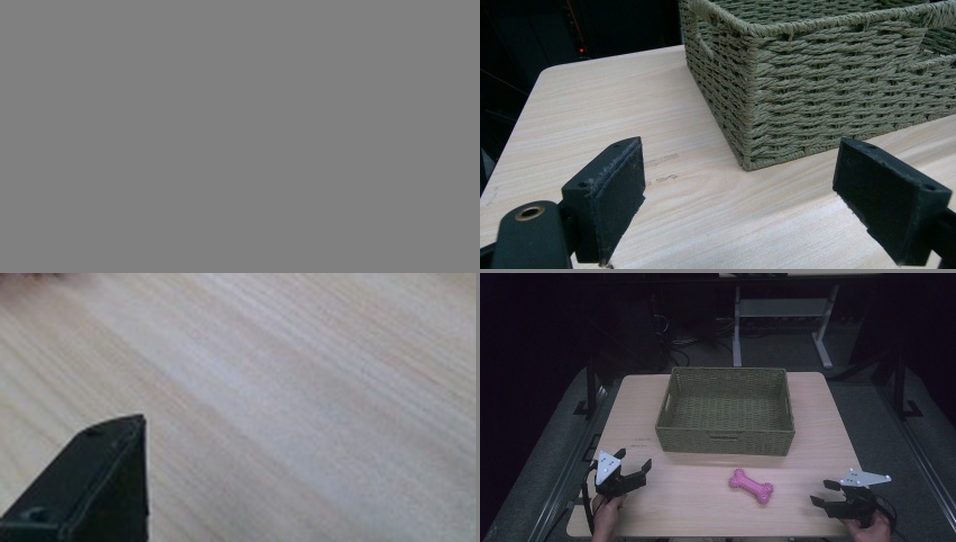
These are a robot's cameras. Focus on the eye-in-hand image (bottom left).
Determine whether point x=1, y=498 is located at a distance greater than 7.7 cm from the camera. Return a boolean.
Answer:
true
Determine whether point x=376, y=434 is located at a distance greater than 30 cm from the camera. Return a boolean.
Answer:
false
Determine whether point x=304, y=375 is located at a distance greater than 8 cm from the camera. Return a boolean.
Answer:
true
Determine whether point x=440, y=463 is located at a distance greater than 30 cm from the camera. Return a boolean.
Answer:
false
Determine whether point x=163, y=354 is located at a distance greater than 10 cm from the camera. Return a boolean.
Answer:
true
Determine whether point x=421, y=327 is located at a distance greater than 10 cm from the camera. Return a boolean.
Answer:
true
